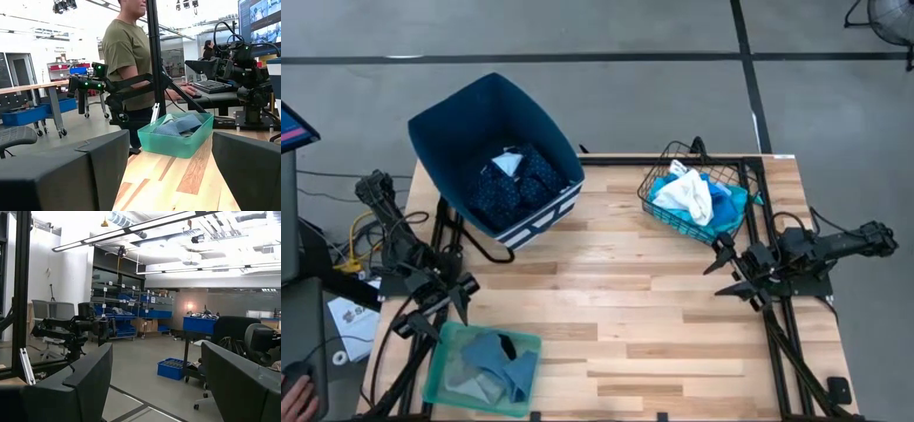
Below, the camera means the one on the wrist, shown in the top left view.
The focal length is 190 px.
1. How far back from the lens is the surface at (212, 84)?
Roughly 1.28 m
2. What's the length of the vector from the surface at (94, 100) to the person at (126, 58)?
Roughly 4.81 m
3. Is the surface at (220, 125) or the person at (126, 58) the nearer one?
The surface at (220, 125)
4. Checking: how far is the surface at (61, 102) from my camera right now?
Roughly 3.96 m
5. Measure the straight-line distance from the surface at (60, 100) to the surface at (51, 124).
Roughly 0.76 m
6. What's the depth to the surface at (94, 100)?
Roughly 5.61 m
